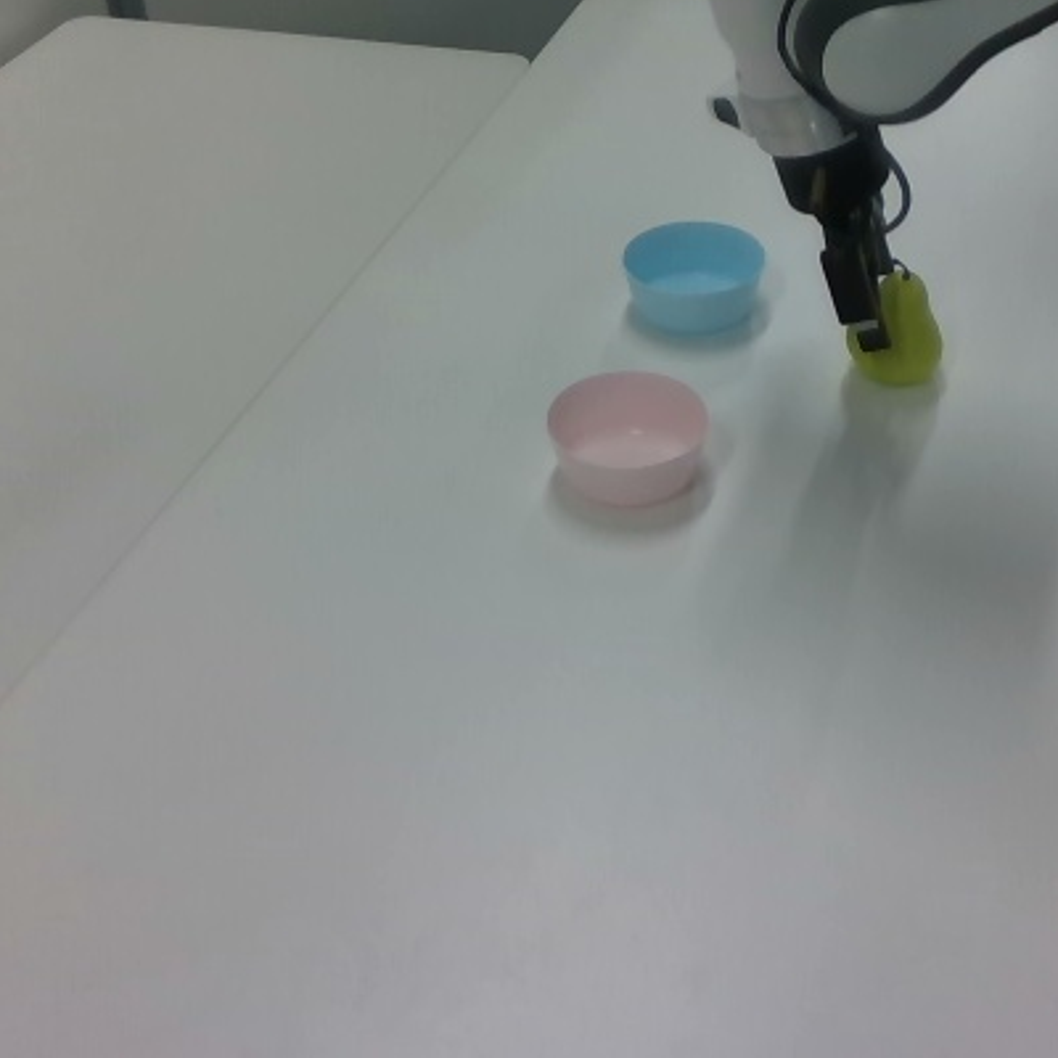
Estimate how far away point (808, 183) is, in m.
1.107
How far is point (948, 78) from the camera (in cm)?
92.8
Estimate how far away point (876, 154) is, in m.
1.105
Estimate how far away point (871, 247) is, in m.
1.138
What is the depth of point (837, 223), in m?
1.121
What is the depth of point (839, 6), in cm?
92.3
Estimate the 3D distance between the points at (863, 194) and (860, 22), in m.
0.210
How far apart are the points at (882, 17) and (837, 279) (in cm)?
24.0
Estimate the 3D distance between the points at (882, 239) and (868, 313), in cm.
11.9
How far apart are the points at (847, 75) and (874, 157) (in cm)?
17.7
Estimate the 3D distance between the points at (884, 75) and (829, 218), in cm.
20.2
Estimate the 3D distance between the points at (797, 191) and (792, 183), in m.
0.007
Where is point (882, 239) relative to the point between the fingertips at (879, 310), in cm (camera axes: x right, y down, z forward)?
0.4, -5.5, 0.9
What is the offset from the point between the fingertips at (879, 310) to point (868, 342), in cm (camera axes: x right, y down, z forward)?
-1.9, 2.6, -4.9
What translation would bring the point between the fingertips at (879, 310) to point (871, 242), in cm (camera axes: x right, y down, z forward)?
-2.2, -4.4, -7.0
